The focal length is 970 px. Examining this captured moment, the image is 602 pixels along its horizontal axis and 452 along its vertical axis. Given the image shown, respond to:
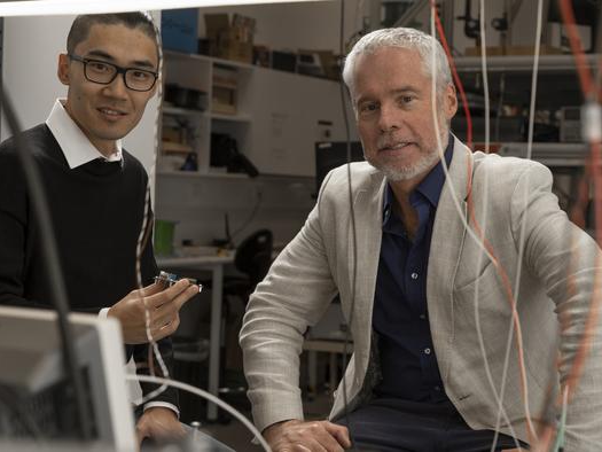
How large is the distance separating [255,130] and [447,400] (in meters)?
4.57

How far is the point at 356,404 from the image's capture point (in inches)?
71.6

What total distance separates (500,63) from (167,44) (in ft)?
8.21

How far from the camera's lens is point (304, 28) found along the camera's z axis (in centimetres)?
733

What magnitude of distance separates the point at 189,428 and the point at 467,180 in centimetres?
68

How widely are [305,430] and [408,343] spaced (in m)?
0.29

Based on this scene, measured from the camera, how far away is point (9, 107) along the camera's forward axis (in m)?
0.77

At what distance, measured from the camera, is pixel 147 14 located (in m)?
1.87

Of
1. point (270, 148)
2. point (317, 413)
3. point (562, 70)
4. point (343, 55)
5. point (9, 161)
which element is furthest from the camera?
point (270, 148)

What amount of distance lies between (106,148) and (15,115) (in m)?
1.11

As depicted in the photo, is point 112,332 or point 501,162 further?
point 501,162

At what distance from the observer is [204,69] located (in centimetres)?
578

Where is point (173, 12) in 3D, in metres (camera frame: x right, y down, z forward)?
(-0.71, -1.20, 5.45)

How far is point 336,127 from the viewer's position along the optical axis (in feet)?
22.4

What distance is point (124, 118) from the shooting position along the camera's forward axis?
1.81 m

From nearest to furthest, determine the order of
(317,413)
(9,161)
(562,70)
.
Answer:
(9,161)
(562,70)
(317,413)

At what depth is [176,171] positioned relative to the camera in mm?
5507

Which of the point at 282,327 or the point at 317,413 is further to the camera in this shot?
the point at 317,413

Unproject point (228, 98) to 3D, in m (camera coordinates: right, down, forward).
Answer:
(-0.45, -0.80, 6.08)

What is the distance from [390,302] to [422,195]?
21cm

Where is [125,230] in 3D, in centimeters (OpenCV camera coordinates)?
(-34, 1, 187)

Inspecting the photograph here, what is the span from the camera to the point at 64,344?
67 centimetres
